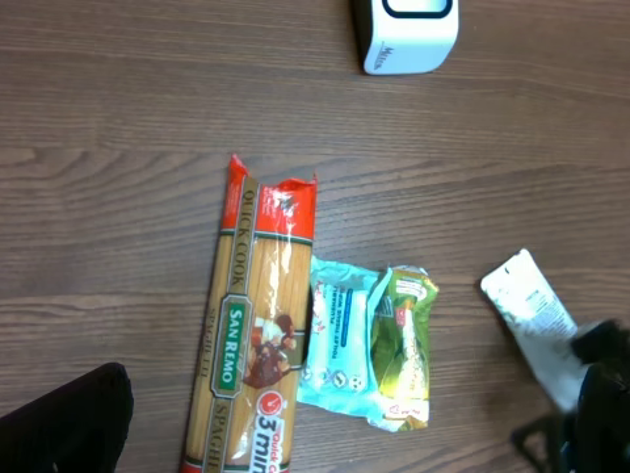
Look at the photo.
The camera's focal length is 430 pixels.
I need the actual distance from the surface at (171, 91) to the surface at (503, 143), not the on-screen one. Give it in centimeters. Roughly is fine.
About 35 cm.
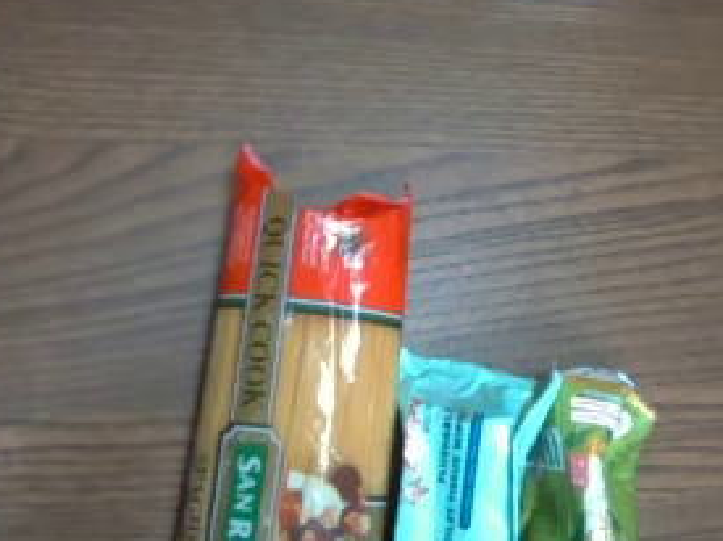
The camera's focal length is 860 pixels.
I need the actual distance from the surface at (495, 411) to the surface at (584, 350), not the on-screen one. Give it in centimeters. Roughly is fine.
About 7 cm.
